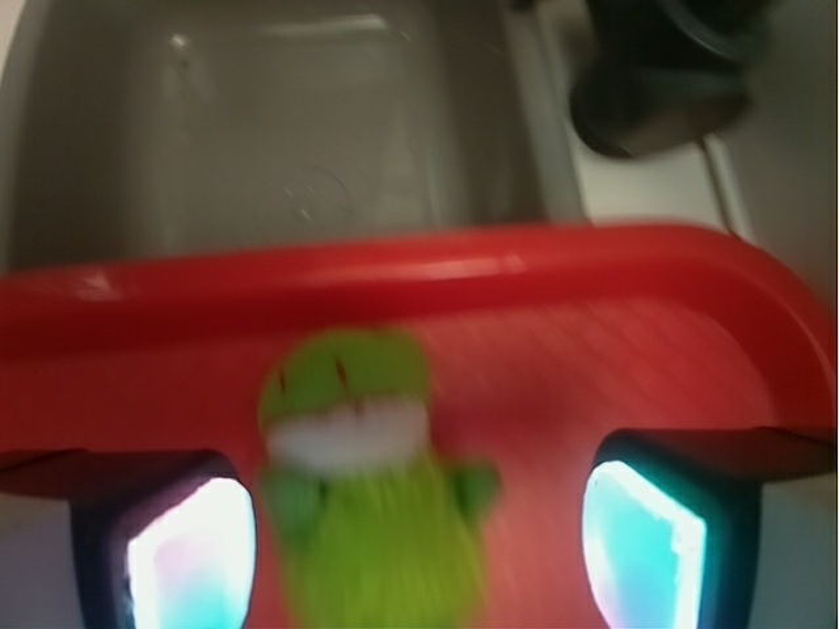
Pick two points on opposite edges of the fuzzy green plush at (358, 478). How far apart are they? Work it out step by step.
Actual size ~ 4.5 cm
Endpoints: (261, 478), (494, 478)
Size in the image = 494 - 261 = 233 px
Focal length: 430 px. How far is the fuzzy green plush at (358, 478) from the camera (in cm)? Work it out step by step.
Depth = focal length * actual size / size in the image = 430 * 4.5 / 233 = 8.3 cm
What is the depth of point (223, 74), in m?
0.13
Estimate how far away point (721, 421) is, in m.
0.11
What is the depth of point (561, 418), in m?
0.11
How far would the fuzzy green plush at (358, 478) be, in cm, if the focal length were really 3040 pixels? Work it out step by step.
Depth = focal length * actual size / size in the image = 3040 * 4.5 / 233 = 58.7 cm
